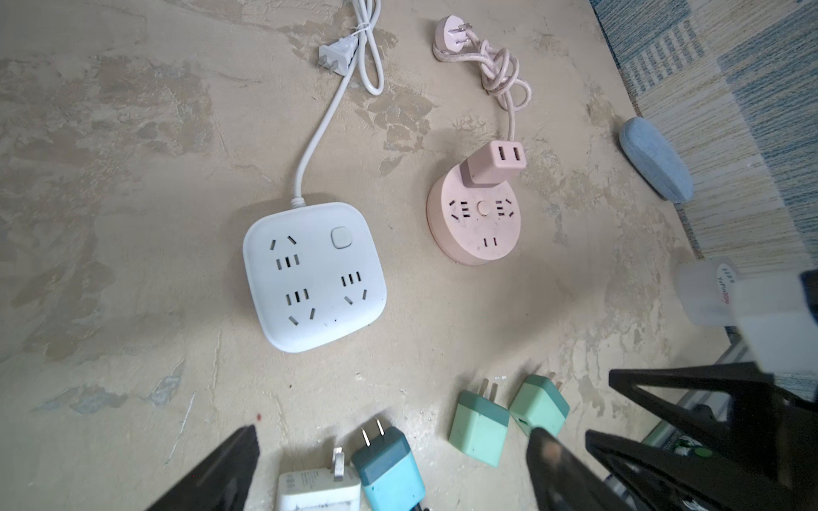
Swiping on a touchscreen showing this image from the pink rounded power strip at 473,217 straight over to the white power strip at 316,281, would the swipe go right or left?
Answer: left
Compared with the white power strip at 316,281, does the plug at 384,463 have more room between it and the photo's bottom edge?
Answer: no
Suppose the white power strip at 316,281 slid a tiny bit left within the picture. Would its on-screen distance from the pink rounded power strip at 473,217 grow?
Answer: yes
